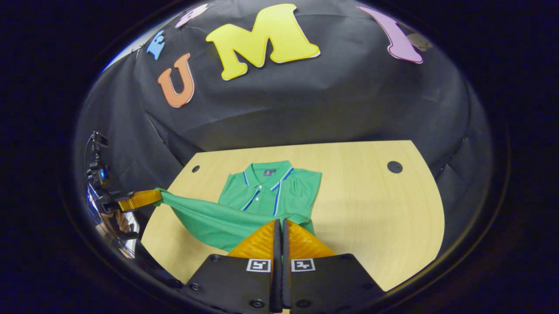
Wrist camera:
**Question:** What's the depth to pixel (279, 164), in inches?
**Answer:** About 19.4 inches.

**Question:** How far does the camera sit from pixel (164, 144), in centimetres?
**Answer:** About 65.4 centimetres.

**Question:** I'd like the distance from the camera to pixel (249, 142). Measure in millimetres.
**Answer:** About 611 millimetres.

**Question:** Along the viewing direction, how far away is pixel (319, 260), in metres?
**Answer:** About 0.062 metres.

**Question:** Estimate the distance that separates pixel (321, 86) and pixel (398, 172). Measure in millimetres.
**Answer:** About 387 millimetres.

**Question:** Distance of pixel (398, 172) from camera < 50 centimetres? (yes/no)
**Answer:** Yes.

